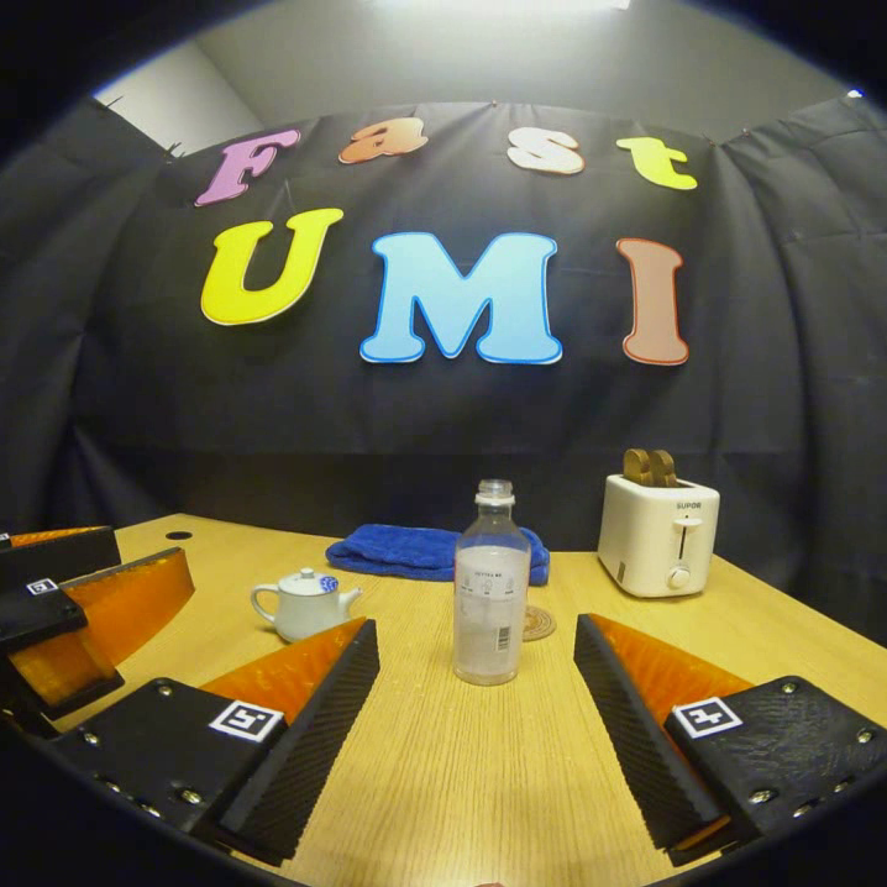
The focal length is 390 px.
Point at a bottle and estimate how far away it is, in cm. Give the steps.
Pixel: (492, 586)
Endpoints: (454, 577), (528, 587)
Size in the image = √((528 - 454)² + (587 - 577)²) = 75 px
Real size ≈ 5.4 cm
Depth = focal length × real size / size in the image = 390 × 5.4 / 75 = 28.1 cm
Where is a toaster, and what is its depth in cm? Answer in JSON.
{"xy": [659, 535], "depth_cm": 42.7}
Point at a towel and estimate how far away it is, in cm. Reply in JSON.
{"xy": [410, 551], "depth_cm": 55.0}
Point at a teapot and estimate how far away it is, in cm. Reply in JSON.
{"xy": [305, 604], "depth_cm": 30.8}
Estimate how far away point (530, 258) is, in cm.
65.0
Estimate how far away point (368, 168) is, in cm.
63.7
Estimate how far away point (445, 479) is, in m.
0.67
